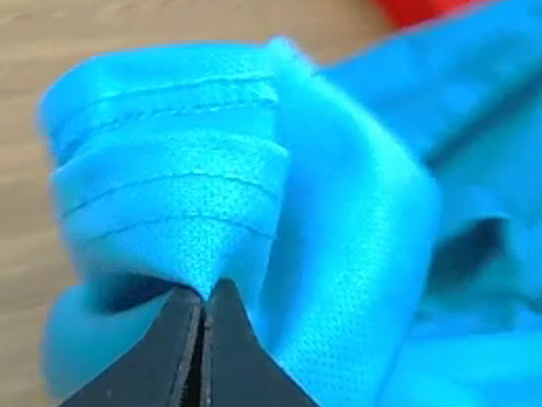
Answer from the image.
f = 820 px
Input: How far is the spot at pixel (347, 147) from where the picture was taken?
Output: 18.4 centimetres
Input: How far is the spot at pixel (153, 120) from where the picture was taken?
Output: 16.4 centimetres
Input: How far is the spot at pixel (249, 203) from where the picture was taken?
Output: 15.1 centimetres
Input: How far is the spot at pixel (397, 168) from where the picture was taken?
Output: 18.9 centimetres
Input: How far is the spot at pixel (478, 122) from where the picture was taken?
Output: 36.0 centimetres
